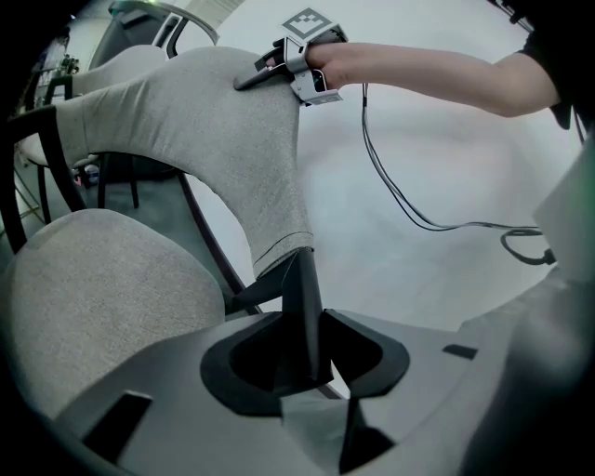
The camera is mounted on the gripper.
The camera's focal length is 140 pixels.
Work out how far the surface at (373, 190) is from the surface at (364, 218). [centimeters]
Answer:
7
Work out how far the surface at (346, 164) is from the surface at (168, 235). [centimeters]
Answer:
88
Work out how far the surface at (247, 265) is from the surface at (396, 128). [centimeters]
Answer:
66
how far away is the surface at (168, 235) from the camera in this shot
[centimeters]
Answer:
60
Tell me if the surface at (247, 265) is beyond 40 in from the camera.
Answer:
No
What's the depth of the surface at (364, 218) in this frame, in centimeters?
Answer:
32
